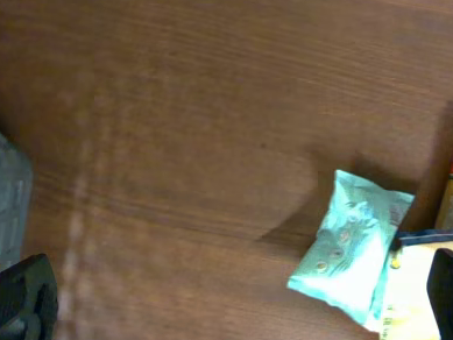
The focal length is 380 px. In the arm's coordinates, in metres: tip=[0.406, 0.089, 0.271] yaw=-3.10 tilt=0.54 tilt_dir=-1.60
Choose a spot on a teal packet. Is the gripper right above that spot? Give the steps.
Teal packet: pixel (342, 267)
Spot straight below the gripper: (231, 196)
Error right in the image ≈ 0.099 m
Error up in the image ≈ -0.059 m
Image right, in the arm's axes = (cos(yaw), sin(yaw)) = (cos(-3.10), sin(-3.10)) = (-0.999, -0.042)
Image up, in the arm's axes = (-sin(yaw), cos(yaw)) = (0.042, -0.999)
Move = error right · image right + error up · image up = 0.099 · (-0.999, -0.042) + (-0.059) · (0.042, -0.999) = (-0.101, 0.055) m
Target = tip + move = (0.406, 0.089) + (-0.101, 0.055) = (0.305, 0.144) m
Distance to move = √((-0.101)² + 0.055²) = 0.115 m
Lined up (within 0.02 m)? 0.115 ≥ 0.02, so no
